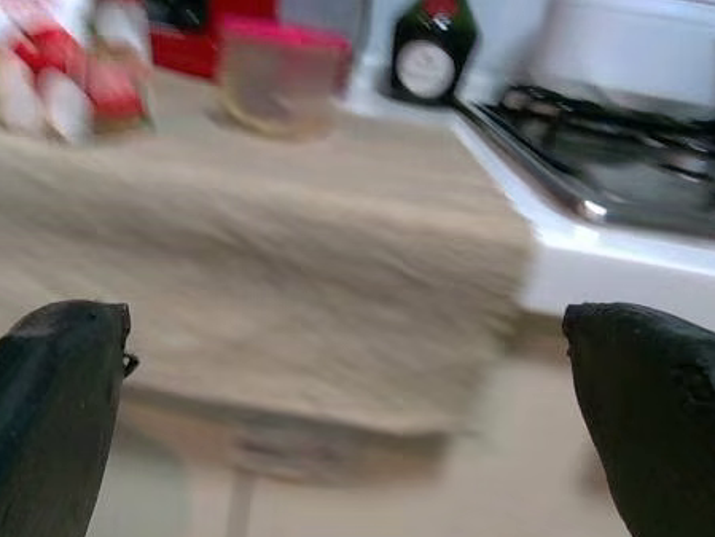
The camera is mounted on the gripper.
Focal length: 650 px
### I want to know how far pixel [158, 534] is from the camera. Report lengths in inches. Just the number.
14.4

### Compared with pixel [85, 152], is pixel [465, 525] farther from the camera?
Yes

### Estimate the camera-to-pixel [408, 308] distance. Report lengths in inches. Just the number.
11.3

